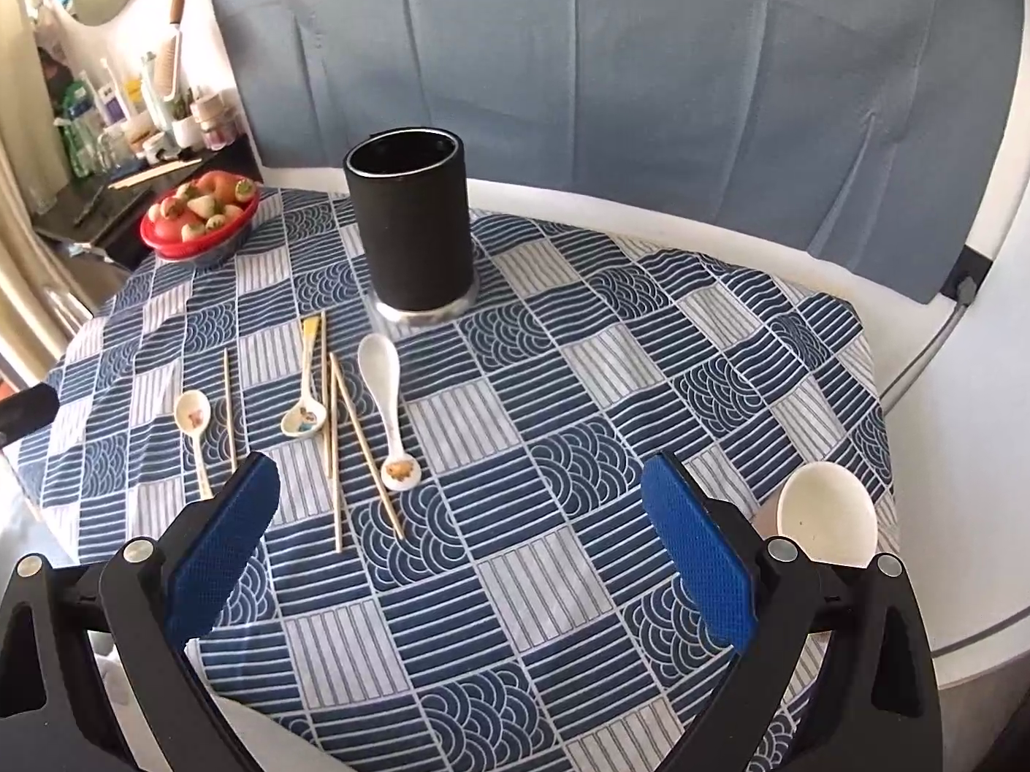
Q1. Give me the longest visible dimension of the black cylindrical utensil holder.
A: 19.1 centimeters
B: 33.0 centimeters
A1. A

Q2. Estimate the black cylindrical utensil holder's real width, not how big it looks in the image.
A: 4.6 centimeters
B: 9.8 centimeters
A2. B

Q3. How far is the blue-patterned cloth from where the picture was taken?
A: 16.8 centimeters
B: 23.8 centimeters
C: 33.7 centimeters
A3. B

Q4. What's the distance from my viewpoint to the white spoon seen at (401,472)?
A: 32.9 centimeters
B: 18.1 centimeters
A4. A

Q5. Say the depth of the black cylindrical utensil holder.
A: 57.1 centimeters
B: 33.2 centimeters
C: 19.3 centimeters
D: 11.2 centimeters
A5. B

